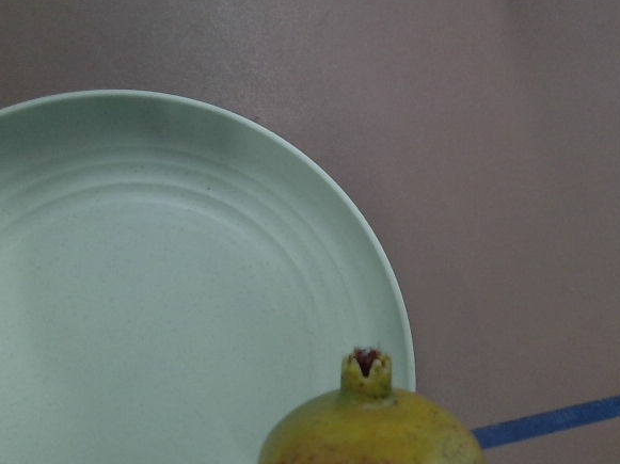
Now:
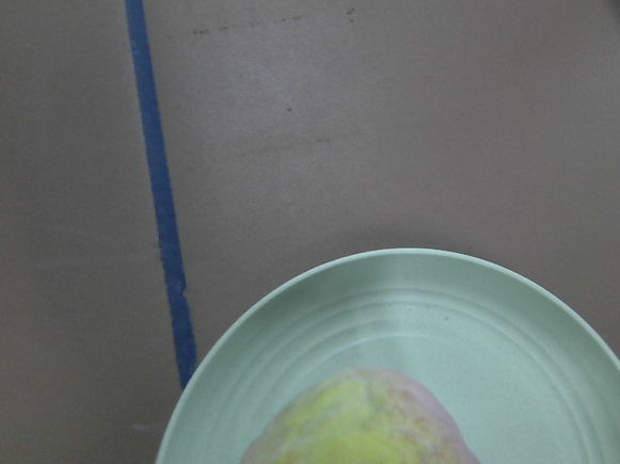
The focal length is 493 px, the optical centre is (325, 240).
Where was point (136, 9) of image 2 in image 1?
out of view
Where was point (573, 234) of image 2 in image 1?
[374, 112]
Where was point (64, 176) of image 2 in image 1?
out of view
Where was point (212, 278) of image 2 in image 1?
out of view
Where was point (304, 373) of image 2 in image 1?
[13, 231]
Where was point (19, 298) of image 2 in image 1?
out of view
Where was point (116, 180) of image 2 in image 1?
out of view
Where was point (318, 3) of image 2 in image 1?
out of view
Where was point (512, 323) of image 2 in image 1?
[273, 196]
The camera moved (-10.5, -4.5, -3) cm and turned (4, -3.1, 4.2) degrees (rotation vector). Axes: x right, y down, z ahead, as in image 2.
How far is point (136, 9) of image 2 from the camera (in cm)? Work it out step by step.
In image 1: out of view, so can't triangulate
Estimated depth ≈ 28.8 cm
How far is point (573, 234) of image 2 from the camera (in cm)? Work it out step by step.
In image 1: (374, 112)
Lens distortion: small
Without the rotation = (374, 112) rotated by (-4, 3.1, -4.2) degrees = (392, 143)
Parallax in x = 392 − 573 = -181 px
Pixels from centre = 392 − 325 = 67 px
Depth = (focal length × move right − pixels from centre × move ahead) / parallax = (493 × (-10.5) − 67 × (-3)) / (-181) = (-5176.5 − (-201)) / (-181) = -4975.5 / (-181) = 27.5 cm
